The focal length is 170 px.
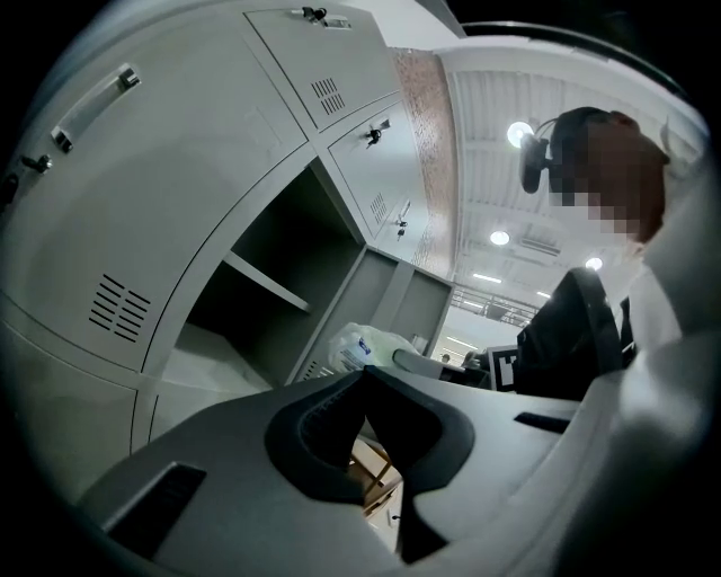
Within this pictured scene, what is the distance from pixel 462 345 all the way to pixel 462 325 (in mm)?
720

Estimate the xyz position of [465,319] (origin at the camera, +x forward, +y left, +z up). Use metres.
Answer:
(4.179, -2.812, -0.882)

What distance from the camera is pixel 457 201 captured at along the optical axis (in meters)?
3.621

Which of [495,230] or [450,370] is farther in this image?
[495,230]

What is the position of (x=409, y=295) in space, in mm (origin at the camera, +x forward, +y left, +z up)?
(411, -116, -21)

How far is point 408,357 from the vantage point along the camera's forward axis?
234 millimetres

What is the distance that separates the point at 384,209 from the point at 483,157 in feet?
13.374

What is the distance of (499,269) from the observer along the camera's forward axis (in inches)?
181.96

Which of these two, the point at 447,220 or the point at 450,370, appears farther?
the point at 447,220

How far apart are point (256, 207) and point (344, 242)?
28.8 centimetres

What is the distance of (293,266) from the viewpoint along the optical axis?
51.2 centimetres

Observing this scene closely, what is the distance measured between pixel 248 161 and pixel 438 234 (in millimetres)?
3069

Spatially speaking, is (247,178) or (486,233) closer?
(247,178)

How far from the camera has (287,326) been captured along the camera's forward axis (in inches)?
16.44

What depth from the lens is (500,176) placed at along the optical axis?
2703mm

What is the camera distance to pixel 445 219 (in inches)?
113.82

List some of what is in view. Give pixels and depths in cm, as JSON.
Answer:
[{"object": "bag", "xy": [358, 345], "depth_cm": 21.7}]

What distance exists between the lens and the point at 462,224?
14.108 ft
